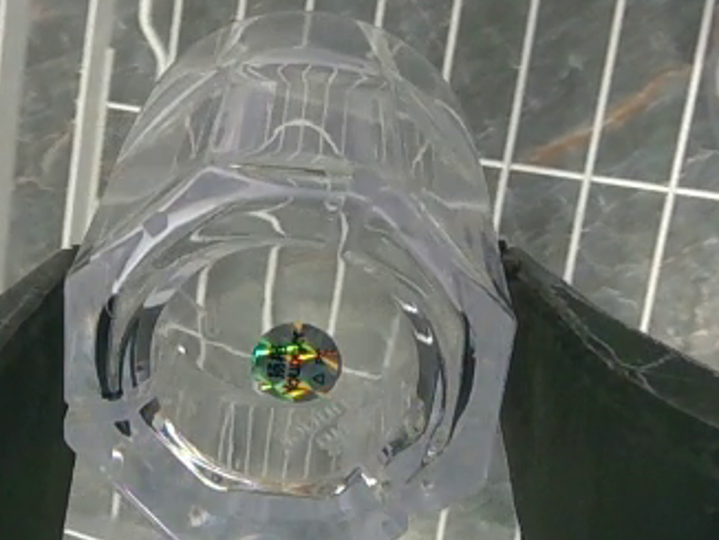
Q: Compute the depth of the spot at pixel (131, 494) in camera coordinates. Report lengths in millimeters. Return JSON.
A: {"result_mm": 129}
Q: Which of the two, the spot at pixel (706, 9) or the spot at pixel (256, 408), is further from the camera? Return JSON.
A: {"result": "spot at pixel (706, 9)"}
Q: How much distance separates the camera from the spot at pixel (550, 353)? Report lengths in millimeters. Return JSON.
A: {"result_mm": 118}
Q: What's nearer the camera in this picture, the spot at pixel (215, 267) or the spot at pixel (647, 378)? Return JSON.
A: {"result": "spot at pixel (647, 378)"}
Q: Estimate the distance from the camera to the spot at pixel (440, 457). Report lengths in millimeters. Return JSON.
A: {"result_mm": 128}
